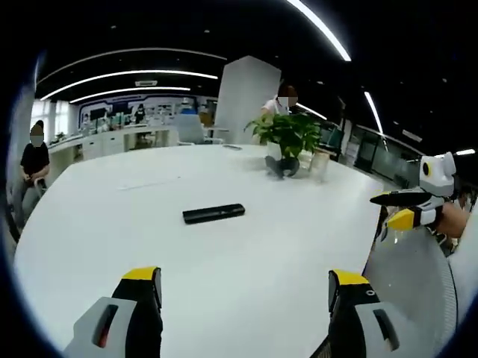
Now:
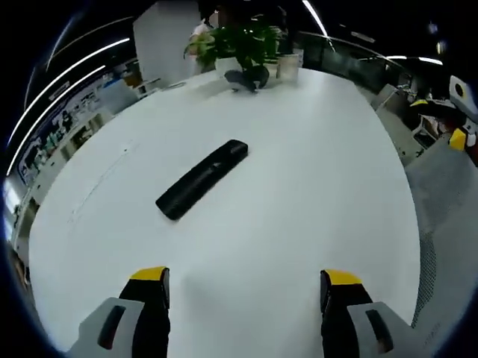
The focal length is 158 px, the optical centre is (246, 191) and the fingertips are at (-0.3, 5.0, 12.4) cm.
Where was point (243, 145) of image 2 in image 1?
[243, 209]
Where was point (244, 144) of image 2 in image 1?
[243, 209]
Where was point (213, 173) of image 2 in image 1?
[218, 214]
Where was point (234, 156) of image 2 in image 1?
[234, 213]
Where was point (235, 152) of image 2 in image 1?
[235, 211]
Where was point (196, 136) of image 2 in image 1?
[222, 192]
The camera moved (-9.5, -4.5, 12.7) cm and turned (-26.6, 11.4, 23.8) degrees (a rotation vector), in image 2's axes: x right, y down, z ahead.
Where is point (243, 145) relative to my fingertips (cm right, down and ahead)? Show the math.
In image 1: (243, 209)
Lens distortion: small
Corrected for the turn = (243, 209) rotated by (26.6, -11.4, -23.8) degrees = (202, 141)
Disparity in x = 202 - 243 = -41 px
Pixels from centre = 202 - 246 = -44 px
Depth = (focal length * move right - pixels from centre * move ahead) / disparity = (158 * (-9.5) - (-44) * 12.7) / (-41) = (-1501 - (-558.8)) / (-41) = -942.2 / (-41) = 23.0 cm
Right of the camera ≈ -0.5 cm
Down from the camera ≈ -7.0 cm
Offset = (right, down, depth) - fingertips = (-0.5, -7.0, 23.0) - (-0.3, 5.0, 12.4) = (-0.2, -12.0, 10.6) cm
Would the fingertips close on that exact spot? no
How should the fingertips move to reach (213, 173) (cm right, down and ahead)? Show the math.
In image 1: (218, 214)
Lens distortion: small
Corrected for the turn = (218, 214) rotated by (26.6, -11.4, -23.8) degrees = (180, 157)
Disparity in x = 180 - 213 = -33 px
Pixels from centre = 180 - 246 = -66 px
Depth = (focal length * move right - pixels from centre * move ahead) / disparity = (158 * (-9.5) - (-66) * 12.7) / (-33) = (-1501 - (-838.2)) / (-33) = -662.8 / (-33) = 20.1 cm
Right of the camera ≈ -4.4 cm
Down from the camera ≈ -2.4 cm
Offset = (right, down, depth) - fingertips = (-4.4, -2.4, 20.1) - (-0.3, 5.0, 12.4) = (-4.1, -7.4, 7.7) cm
Would the fingertips close on that exact spot? no
